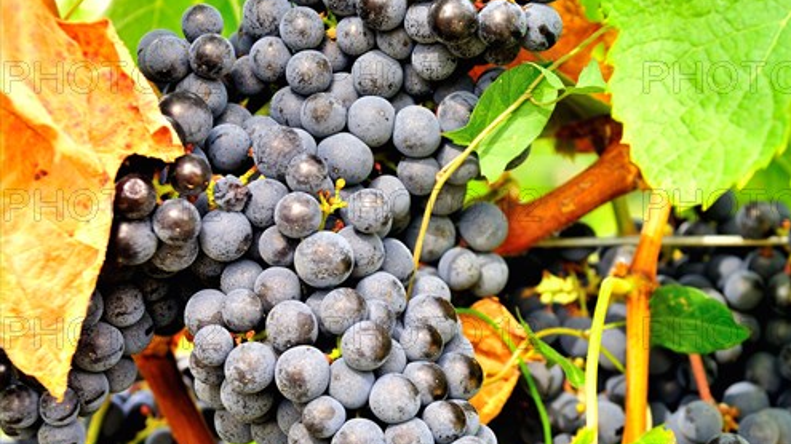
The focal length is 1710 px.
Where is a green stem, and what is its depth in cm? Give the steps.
Position in the image: (476, 146)
Endpoints: (409, 286), (604, 27)
Apparent size = √((604 - 409)² + (286 - 27)²) = 324 px
Actual size ≈ 8.2 cm
Depth = focal length · actual size / apparent size = 1710 · 8.2 / 324 = 43.3 cm
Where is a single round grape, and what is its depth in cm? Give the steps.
Position in the image: (323, 259)
Endpoints: (294, 264), (352, 256)
Apparent size = √((352 - 294)² + (264 - 256)²) = 59 px
Actual size ≈ 1.4 cm
Depth = focal length · actual size / apparent size = 1710 · 1.4 / 59 = 40.6 cm
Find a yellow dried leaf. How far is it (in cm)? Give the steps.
Position in the image: (494, 355)
Endpoints: (492, 299), (496, 416)
Apparent size = √((496 - 492)² + (416 - 299)²) = 117 px
Actual size ≈ 3.1 cm
Depth = focal length · actual size / apparent size = 1710 · 3.1 / 117 = 45.3 cm
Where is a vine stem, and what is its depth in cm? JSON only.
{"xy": [639, 348], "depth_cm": 47.6}
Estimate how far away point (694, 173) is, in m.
0.41
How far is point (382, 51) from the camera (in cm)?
42.8
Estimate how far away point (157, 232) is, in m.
0.39
